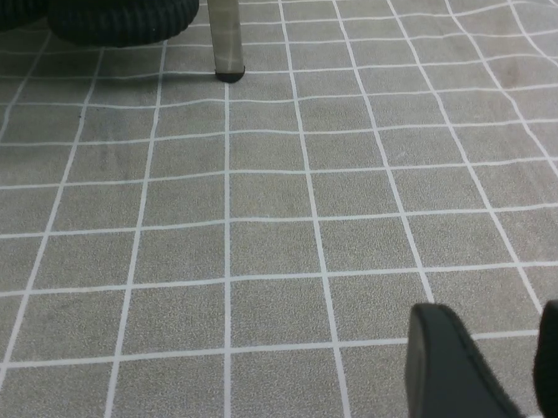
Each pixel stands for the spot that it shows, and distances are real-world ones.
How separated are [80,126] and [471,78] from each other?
0.896 feet

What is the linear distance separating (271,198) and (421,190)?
86 millimetres

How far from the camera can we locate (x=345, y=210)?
1.026 feet

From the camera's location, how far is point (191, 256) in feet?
0.948

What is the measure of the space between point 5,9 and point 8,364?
0.307 meters

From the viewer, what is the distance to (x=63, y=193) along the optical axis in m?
0.326

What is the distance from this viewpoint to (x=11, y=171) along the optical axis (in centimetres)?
34.0

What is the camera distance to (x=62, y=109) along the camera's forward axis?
387 mm

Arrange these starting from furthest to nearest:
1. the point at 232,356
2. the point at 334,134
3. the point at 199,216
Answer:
the point at 334,134 → the point at 199,216 → the point at 232,356

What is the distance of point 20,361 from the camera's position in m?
0.247

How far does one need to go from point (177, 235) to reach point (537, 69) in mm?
291

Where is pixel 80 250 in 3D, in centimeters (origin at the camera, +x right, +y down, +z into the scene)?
(-10.4, 2.2, 29.4)

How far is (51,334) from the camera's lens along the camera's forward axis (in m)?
0.257

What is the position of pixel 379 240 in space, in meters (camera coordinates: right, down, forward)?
(0.052, 0.016, 0.296)

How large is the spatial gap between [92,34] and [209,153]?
113 millimetres

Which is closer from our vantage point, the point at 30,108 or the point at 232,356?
the point at 232,356

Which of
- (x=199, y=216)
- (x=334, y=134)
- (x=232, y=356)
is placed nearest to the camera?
(x=232, y=356)

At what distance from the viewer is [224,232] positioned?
0.301 metres

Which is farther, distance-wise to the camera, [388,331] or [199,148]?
[199,148]

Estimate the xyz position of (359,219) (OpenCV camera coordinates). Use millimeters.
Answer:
(44, 6, 308)

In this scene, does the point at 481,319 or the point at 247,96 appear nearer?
the point at 481,319

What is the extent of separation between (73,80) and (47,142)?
0.241ft

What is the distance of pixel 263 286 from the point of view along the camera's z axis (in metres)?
0.274
